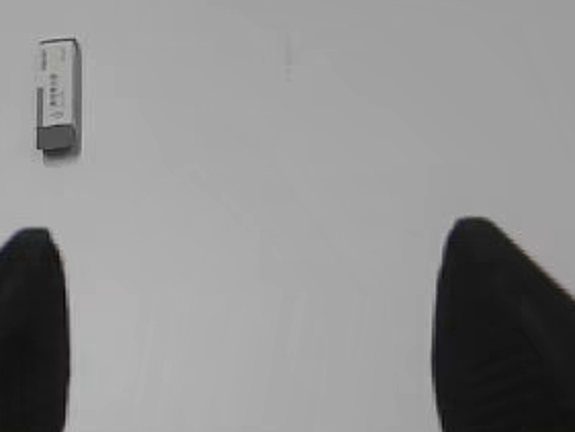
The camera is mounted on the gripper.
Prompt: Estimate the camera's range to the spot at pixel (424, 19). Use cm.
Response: Seen from the camera, the spot at pixel (424, 19) lies at a depth of 44.0cm.

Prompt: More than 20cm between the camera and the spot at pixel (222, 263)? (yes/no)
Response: Yes.

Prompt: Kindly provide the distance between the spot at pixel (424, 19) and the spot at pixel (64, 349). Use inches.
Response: The spot at pixel (424, 19) and the spot at pixel (64, 349) sit about 13.6in from each other.

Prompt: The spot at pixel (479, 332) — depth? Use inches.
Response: The spot at pixel (479, 332) appears at a camera distance of 4.1in.

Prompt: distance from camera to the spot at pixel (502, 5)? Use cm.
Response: The spot at pixel (502, 5) sits 44.2cm from the camera.

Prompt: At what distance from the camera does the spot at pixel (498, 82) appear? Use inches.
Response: The spot at pixel (498, 82) is at a depth of 16.6in.

